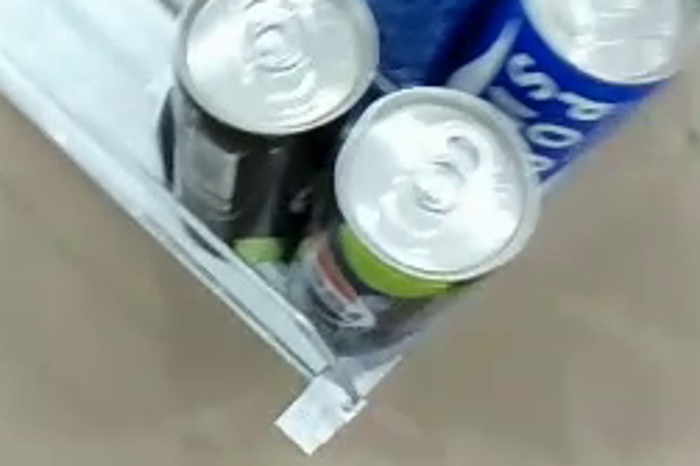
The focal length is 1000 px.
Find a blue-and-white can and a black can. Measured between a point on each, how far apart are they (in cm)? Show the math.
Blue-and-white can: pixel (587, 32), depth ≈ 24.9 cm
Black can: pixel (277, 46), depth ≈ 25.3 cm
Offset in the image plane ≈ 8.1 cm
Depth offset = 25.3 − 24.9 = 0.4 cm
Straight-line distance = √(offset in the image plane² + depth offset²) = √(8.1² + 0.4²) = 8.1 cm
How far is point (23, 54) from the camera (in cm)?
36.7
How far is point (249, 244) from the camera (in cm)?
33.1
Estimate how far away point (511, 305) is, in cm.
38.1
